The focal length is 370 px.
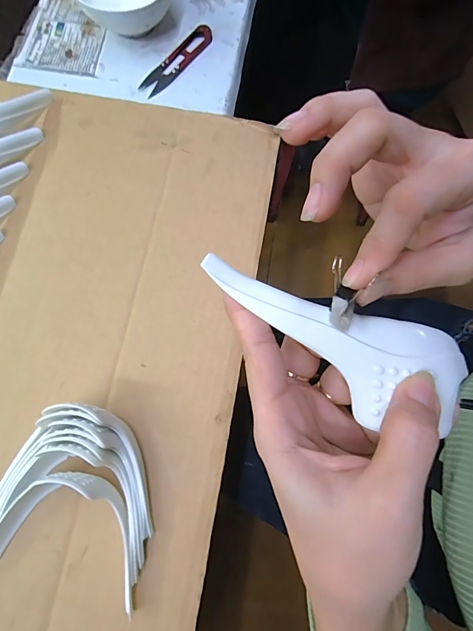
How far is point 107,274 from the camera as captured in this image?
0.32 meters

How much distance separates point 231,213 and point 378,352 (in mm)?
205

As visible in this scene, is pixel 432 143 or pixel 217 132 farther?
pixel 217 132

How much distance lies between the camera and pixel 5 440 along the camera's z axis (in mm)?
296

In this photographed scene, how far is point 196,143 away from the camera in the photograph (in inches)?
13.39

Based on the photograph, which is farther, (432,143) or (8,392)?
(8,392)

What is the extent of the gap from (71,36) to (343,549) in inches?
22.69

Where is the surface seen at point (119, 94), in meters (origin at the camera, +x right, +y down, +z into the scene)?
(-0.137, -0.267, 0.426)

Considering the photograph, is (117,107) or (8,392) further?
(117,107)

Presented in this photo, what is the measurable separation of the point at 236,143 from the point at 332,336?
9.73 inches

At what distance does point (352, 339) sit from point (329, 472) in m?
0.06

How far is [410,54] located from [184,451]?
71.9 cm

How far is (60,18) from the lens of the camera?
0.44m

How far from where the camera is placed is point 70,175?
0.34m

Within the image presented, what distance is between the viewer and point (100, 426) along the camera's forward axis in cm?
25.3

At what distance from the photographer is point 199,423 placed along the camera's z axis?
293mm

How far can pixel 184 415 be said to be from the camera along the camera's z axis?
0.29 m

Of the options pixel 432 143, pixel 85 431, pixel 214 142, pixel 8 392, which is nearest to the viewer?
pixel 432 143

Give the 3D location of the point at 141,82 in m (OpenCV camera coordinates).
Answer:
(-0.111, -0.279, 0.421)

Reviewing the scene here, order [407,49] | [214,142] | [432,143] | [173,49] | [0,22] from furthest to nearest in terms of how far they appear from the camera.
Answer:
[0,22]
[407,49]
[173,49]
[214,142]
[432,143]

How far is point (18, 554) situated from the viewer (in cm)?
28.1

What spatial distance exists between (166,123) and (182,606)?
1.275 ft

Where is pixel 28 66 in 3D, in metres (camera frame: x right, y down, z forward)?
(-0.246, -0.300, 0.431)
